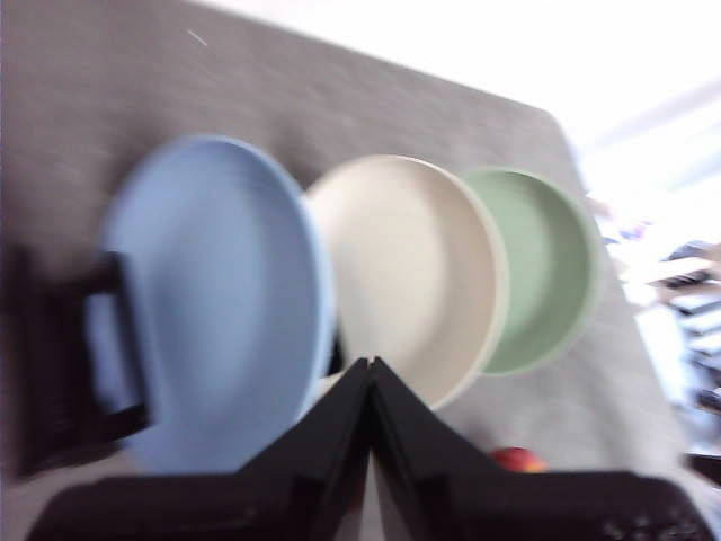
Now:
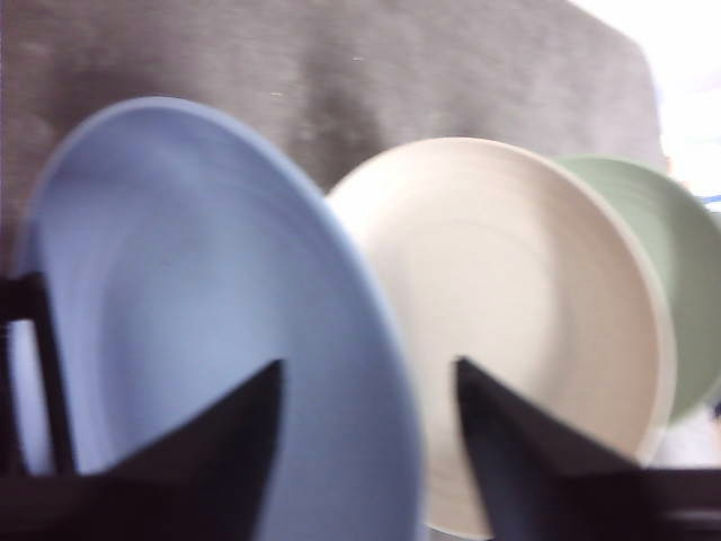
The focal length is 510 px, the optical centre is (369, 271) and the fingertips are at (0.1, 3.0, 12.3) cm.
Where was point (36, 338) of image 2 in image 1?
[117, 303]
